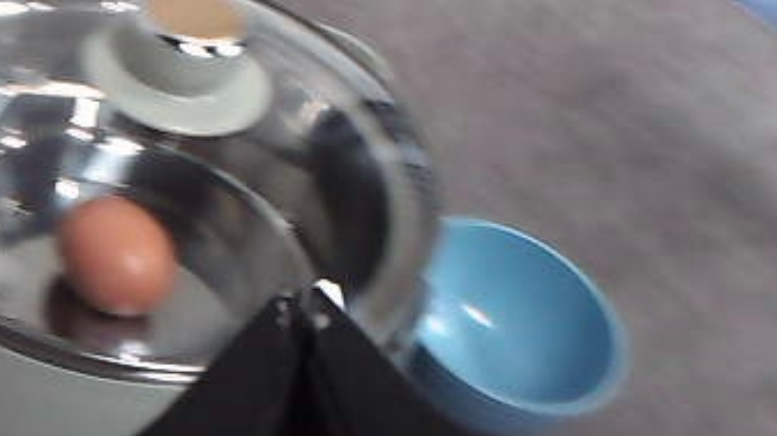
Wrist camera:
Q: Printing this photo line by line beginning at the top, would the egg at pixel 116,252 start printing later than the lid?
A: Yes.
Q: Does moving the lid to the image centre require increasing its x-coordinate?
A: Yes.
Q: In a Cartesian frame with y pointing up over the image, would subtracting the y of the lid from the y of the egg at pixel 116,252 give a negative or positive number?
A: Negative.
